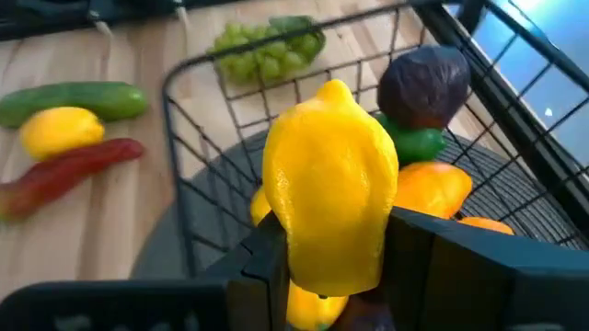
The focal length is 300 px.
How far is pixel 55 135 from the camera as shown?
0.872 feet

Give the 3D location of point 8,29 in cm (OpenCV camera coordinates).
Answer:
(-38.4, -17.9, 38.9)

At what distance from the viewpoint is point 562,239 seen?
229 mm

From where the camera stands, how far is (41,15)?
15.21 inches

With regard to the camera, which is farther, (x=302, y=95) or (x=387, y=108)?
(x=302, y=95)

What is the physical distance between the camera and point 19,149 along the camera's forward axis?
0.304 meters

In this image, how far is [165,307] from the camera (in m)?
0.034

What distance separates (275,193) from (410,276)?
4.2 centimetres

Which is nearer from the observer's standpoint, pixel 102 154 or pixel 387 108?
pixel 387 108

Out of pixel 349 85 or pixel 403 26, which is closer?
pixel 349 85

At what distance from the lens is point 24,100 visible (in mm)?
299

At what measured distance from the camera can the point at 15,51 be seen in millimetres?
384

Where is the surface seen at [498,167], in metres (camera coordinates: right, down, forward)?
(0.181, 0.002, 0.272)

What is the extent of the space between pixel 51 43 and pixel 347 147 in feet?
1.592

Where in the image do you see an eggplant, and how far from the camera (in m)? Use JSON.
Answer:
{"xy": [425, 85], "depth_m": 0.195}

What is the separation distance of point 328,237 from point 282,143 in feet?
0.100

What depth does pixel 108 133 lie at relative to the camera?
31.1 centimetres

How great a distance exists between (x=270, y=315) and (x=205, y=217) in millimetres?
212

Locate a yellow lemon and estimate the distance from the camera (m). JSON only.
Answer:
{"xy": [332, 175], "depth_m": 0.085}
